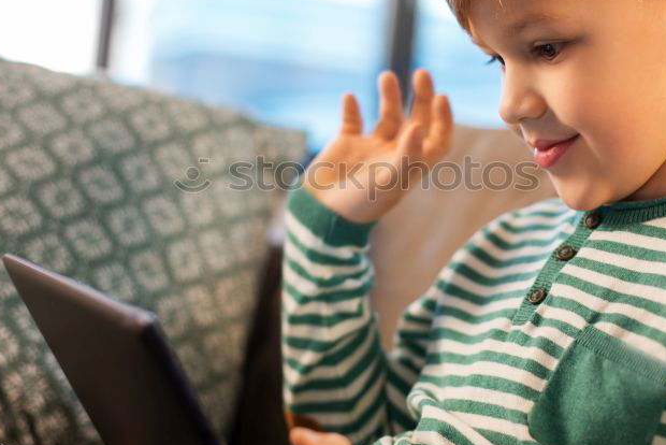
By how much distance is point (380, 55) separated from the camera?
3.57m

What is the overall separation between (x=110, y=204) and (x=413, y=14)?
274 cm

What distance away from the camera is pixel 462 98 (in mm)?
3678

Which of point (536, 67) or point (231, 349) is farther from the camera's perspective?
point (231, 349)

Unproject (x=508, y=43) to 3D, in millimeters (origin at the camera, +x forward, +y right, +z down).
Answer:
(644, 131, -133)

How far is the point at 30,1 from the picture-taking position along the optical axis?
3340 mm

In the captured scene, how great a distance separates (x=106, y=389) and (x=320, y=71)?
3.33 meters

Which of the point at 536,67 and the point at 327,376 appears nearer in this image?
the point at 536,67

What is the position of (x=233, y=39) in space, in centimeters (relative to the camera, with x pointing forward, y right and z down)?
(376, -43, -79)

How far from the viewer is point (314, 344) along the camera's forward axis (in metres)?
0.86

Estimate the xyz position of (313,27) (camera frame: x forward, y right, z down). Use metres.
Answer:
(3.79, -0.09, -0.85)

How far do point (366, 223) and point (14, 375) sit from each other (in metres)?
0.38

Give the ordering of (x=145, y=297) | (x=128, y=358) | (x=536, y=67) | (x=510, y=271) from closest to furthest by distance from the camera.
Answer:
(x=128, y=358), (x=536, y=67), (x=510, y=271), (x=145, y=297)

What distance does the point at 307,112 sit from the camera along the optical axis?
3.84m

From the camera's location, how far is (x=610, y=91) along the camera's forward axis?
61 centimetres

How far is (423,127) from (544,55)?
24 centimetres

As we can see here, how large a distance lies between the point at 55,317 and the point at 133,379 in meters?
0.12

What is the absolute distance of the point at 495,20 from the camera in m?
0.64

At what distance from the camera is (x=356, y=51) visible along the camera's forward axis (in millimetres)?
3812

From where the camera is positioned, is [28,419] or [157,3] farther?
[157,3]

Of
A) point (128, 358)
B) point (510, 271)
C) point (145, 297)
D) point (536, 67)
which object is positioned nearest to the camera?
point (128, 358)

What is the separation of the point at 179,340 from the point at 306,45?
3007 millimetres

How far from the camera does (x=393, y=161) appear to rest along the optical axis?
844mm
